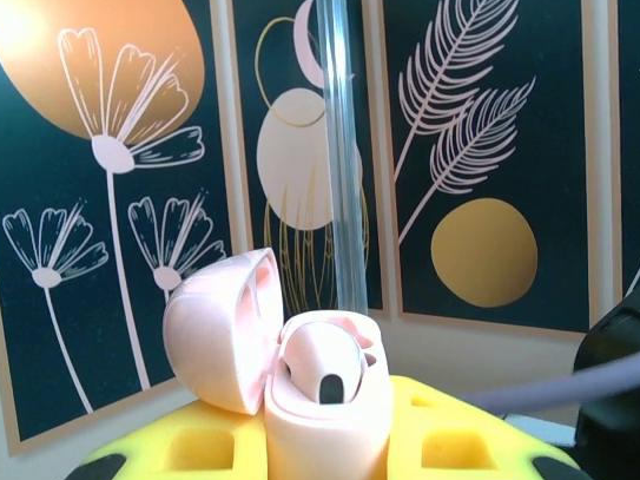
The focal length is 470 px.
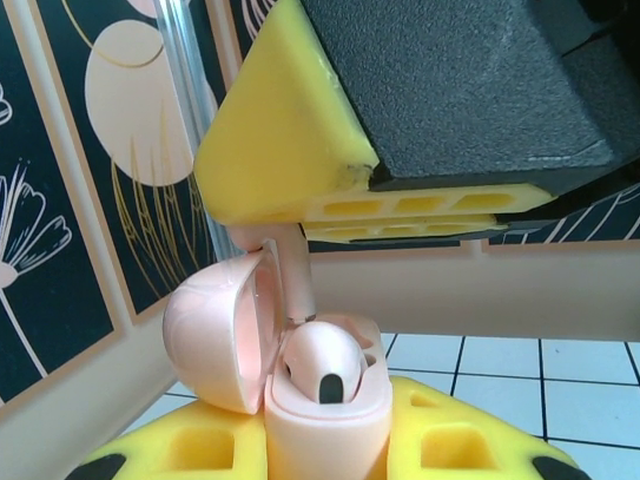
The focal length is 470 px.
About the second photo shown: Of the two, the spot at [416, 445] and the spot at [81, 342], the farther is the spot at [81, 342].
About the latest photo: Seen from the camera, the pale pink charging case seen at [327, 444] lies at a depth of 0.064 meters.
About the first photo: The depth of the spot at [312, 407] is 0.067 meters.
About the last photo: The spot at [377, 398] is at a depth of 0.068 meters.
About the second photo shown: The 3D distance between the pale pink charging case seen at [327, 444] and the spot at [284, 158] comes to 0.043 meters.
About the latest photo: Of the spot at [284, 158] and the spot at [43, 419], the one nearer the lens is the spot at [284, 158].
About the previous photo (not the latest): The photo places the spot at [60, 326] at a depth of 0.514 meters.
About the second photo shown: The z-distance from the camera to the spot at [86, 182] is 0.613 meters.
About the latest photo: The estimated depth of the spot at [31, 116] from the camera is 0.549 meters.
